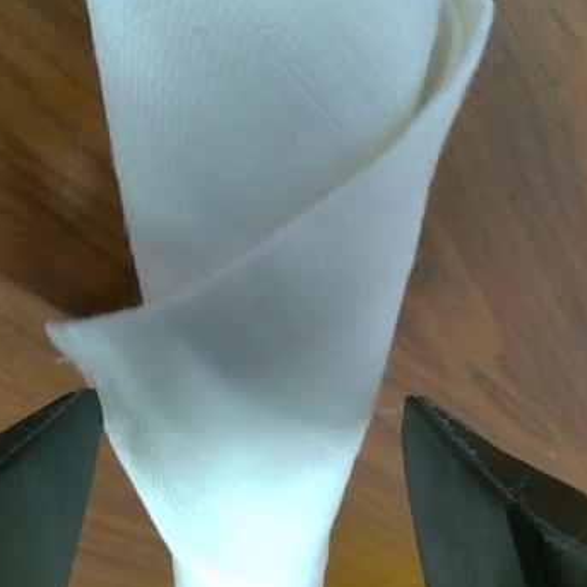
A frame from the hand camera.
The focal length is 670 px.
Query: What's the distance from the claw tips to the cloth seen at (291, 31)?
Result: 0.088 m
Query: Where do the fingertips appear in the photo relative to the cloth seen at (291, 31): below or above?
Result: below
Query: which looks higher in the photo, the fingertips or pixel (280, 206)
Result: pixel (280, 206)
